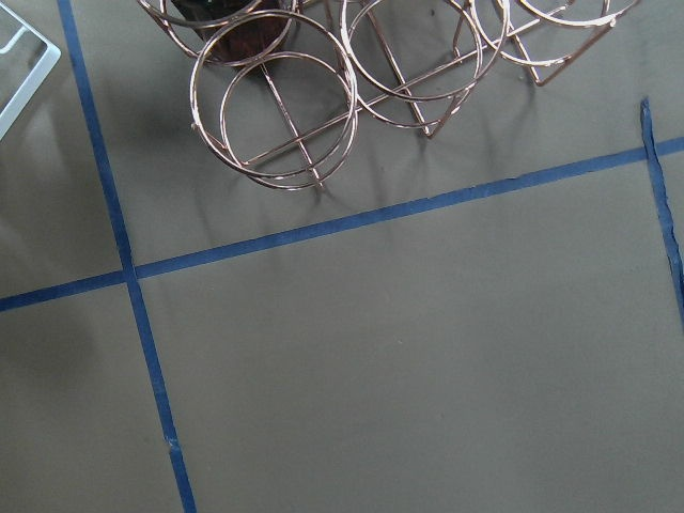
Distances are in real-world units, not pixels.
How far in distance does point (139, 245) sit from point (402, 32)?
25.3cm

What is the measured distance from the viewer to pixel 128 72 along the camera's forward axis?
373 millimetres

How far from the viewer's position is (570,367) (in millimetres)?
373

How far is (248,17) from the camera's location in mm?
257

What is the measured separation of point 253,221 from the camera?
37.5 cm

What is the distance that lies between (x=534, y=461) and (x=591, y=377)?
0.250 ft

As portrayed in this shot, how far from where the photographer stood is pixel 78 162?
37.7cm

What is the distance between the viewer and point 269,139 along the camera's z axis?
1.222 ft

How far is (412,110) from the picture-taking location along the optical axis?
0.369m

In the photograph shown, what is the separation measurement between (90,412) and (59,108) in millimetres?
234

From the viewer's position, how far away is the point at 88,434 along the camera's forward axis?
38.5 cm

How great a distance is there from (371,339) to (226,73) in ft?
0.746

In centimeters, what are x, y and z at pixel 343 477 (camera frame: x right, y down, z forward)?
(0.1, 16.7, 38.1)

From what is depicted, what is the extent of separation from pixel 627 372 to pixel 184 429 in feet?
1.111

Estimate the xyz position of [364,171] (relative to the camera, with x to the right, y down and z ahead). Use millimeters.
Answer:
(17, -66, 372)

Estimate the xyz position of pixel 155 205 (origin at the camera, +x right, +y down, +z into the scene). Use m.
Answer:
(-0.142, -0.041, 0.377)

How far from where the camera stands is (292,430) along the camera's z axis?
1.248ft

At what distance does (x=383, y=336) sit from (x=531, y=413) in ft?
0.414
